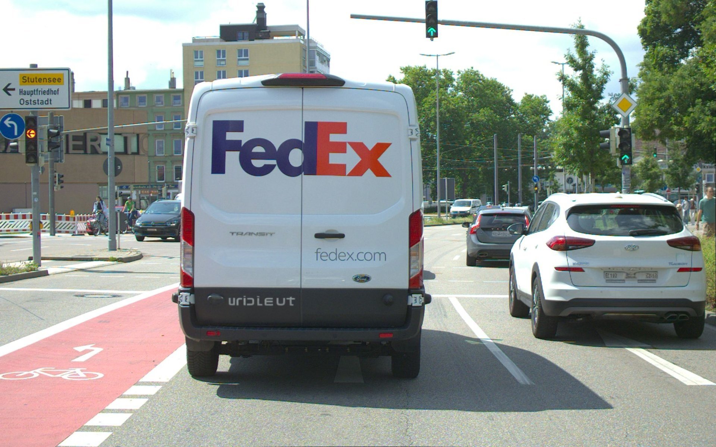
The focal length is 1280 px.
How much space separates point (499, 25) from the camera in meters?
28.0

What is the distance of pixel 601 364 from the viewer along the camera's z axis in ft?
40.2

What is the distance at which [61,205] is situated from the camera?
7849cm

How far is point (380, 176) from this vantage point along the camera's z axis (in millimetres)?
9885

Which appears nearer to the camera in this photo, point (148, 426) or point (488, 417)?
point (148, 426)

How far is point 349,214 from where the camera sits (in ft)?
32.3

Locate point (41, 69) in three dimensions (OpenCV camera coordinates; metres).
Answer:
(-7.11, -3.37, 28.96)

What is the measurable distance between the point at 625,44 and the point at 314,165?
63.1 ft

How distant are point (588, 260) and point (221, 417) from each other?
553 centimetres

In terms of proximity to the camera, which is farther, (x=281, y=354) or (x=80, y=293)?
(x=80, y=293)

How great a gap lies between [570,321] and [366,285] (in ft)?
15.0

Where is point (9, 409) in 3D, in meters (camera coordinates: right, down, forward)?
(-2.52, 1.38, 9.31)

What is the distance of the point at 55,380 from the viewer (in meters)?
10.8

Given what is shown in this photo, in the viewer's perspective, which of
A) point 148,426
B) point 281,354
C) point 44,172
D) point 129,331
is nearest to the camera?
point 148,426

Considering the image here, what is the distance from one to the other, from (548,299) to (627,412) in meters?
4.67

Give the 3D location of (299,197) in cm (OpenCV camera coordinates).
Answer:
(-43, -16, 985)

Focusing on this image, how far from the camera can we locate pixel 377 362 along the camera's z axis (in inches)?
430

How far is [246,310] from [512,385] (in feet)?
8.16

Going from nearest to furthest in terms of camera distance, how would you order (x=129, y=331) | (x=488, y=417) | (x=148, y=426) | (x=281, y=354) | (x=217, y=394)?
1. (x=148, y=426)
2. (x=488, y=417)
3. (x=217, y=394)
4. (x=281, y=354)
5. (x=129, y=331)

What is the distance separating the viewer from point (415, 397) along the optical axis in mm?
10130

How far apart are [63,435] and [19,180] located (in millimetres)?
71069

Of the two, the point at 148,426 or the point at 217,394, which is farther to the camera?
the point at 217,394

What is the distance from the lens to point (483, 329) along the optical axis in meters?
15.5
